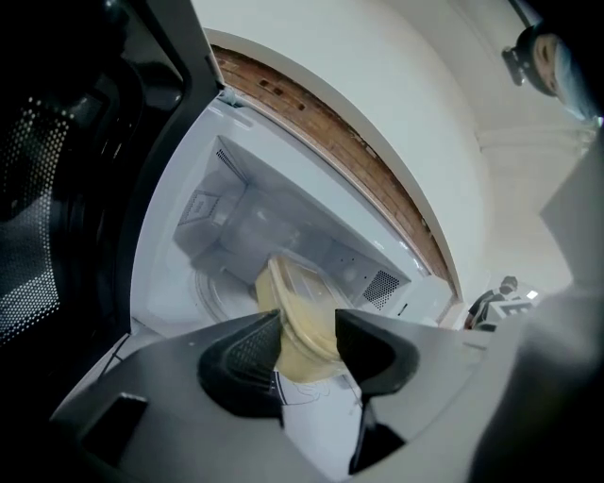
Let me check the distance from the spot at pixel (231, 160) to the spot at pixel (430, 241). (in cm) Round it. 130 centimeters
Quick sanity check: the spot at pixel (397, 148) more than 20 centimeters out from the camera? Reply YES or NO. YES
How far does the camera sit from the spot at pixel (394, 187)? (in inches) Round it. 26 inches
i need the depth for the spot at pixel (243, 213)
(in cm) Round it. 35 centimeters
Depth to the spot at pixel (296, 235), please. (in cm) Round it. 39 centimeters
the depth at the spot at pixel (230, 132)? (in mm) 83 millimeters
